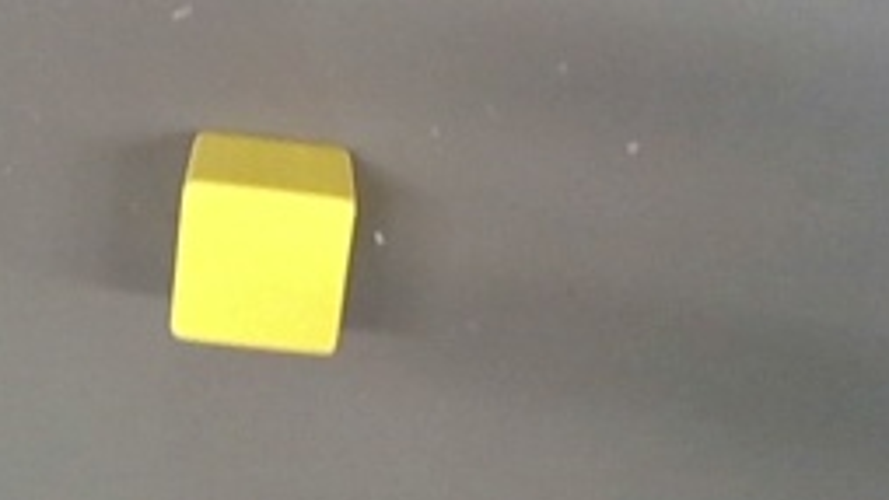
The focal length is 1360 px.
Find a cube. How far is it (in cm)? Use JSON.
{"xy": [264, 243], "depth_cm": 39.0}
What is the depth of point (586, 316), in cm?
44.7
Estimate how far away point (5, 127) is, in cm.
43.1
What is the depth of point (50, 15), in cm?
42.0
